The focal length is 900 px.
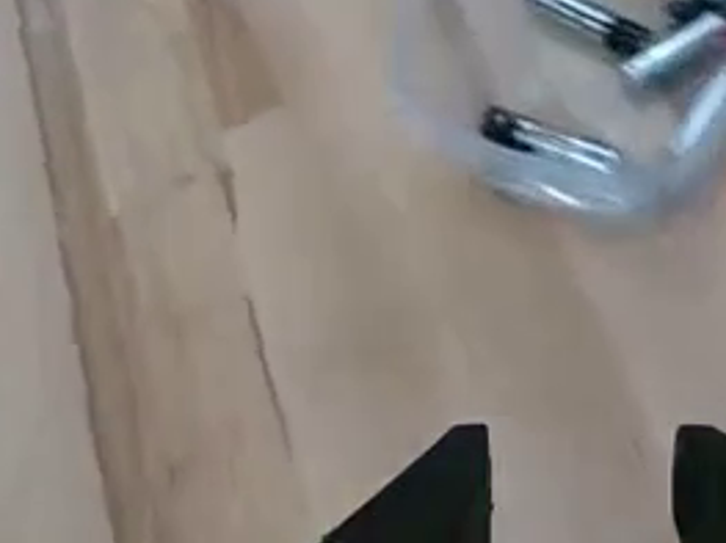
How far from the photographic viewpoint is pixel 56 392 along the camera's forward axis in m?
0.29

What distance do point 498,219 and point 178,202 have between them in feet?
0.35

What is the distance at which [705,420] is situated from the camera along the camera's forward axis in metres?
0.22

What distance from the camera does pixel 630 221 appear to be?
0.25 m

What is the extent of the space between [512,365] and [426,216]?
2.14 inches

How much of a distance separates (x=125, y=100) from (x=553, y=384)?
0.597 feet

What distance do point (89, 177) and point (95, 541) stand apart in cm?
12.1

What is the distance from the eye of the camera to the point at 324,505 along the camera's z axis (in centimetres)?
24.5

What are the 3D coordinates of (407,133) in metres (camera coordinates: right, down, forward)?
(0.015, -0.043, 0.282)

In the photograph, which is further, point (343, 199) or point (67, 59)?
point (67, 59)

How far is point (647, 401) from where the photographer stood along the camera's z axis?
226 millimetres

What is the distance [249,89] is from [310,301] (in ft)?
0.27

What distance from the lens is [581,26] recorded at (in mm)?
273

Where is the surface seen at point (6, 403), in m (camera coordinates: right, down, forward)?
(-0.107, 0.041, 0.294)

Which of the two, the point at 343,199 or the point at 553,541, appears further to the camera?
the point at 343,199

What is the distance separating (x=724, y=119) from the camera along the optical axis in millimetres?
247

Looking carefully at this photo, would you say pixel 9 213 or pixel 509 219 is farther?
pixel 9 213

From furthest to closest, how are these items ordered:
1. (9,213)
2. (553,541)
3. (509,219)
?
(9,213) > (509,219) > (553,541)

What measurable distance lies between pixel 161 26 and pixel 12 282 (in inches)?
4.04

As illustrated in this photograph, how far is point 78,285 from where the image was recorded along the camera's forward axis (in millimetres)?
302

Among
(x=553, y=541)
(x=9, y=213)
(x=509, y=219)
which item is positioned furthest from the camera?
(x=9, y=213)

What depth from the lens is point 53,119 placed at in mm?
334

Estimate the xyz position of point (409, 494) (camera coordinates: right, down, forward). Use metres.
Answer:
(0.005, 0.021, 0.083)
